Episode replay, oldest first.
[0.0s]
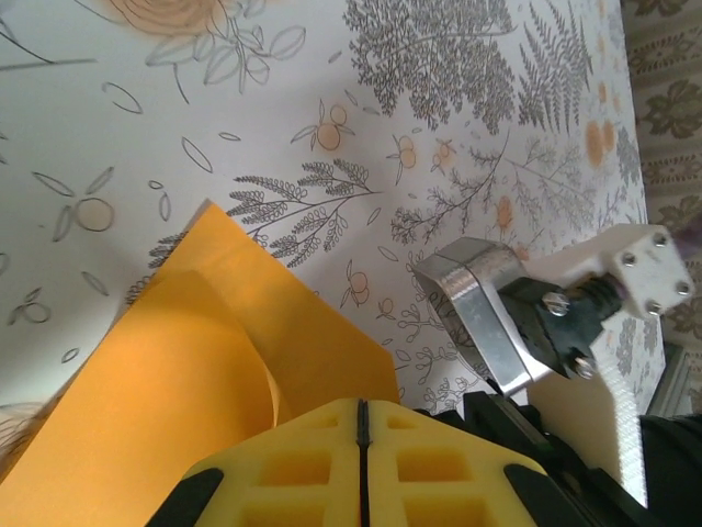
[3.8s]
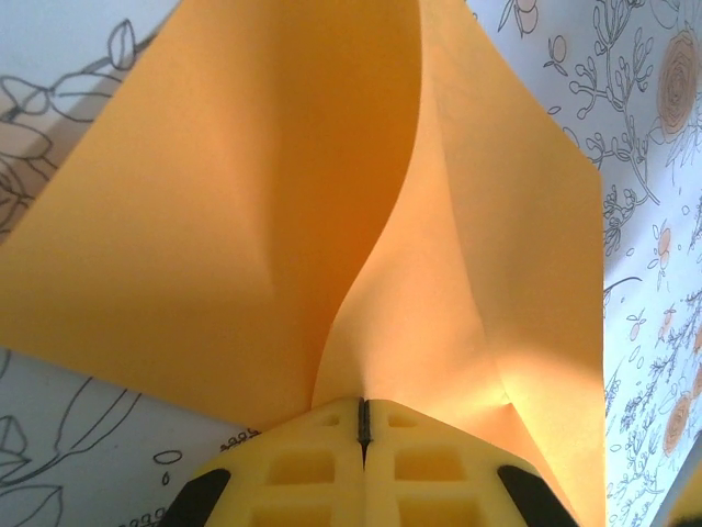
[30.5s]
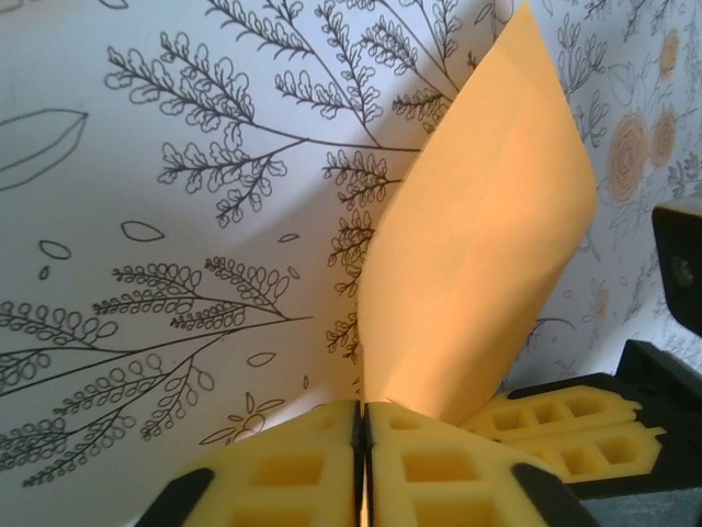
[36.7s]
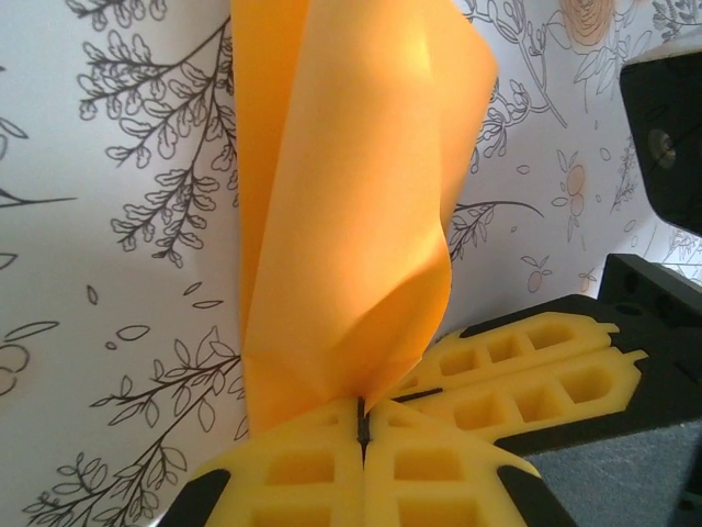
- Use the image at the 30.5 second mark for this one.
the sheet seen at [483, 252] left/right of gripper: right
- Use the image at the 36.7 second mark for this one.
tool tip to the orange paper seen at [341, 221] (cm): 4.7
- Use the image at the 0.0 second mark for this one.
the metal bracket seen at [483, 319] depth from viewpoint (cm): 11.6
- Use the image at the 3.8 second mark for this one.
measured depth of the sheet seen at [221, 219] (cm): 6.8
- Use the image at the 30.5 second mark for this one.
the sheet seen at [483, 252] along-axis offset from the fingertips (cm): 4.9
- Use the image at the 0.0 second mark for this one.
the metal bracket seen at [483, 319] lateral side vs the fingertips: right
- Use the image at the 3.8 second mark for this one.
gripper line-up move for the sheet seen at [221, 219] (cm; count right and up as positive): [-2.3, 4.8]
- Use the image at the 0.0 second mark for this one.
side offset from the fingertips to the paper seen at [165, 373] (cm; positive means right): -5.8
